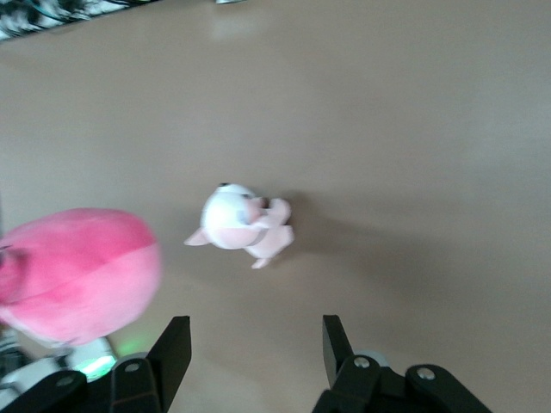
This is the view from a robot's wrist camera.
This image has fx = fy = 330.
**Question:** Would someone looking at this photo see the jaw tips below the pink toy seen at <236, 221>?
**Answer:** Yes.

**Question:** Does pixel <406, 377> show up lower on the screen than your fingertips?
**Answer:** Yes.

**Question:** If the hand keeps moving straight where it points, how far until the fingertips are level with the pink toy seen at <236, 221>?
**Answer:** Around 37.7 cm.

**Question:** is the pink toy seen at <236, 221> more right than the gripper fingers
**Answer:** No.

